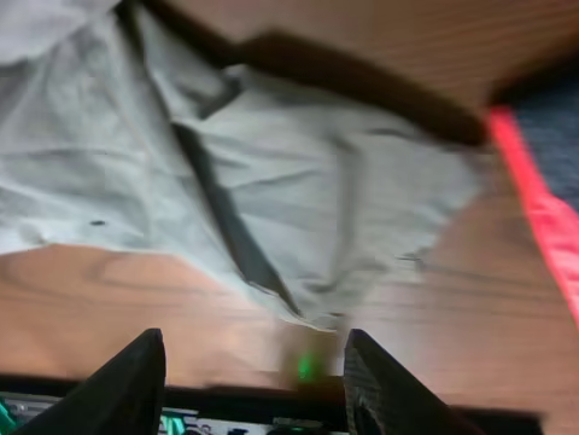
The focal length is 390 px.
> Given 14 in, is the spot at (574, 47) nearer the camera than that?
yes
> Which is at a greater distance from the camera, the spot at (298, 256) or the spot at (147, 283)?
the spot at (147, 283)
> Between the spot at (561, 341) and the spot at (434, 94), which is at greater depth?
the spot at (561, 341)
